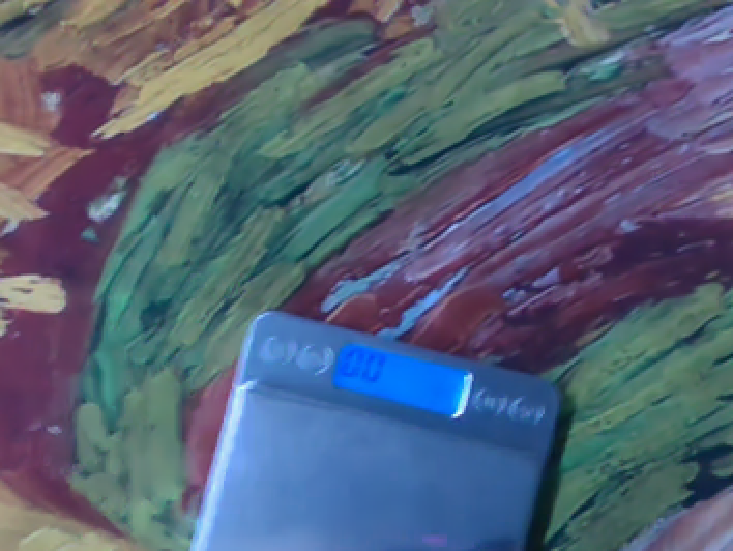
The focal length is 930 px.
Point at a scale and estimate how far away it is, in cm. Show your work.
Location: (384, 448)
Edge pixels: (216, 458), (528, 534)
Apparent size = sqrt((528 - 216)**2 + (534 - 458)**2) = 321 px
Actual size ~ 10.4 cm
Depth = focal length * actual size / apparent size = 930 * 10.4 / 321 = 30.1 cm
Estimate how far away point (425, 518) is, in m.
0.304
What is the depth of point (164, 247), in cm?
31.8
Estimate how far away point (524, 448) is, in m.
0.305
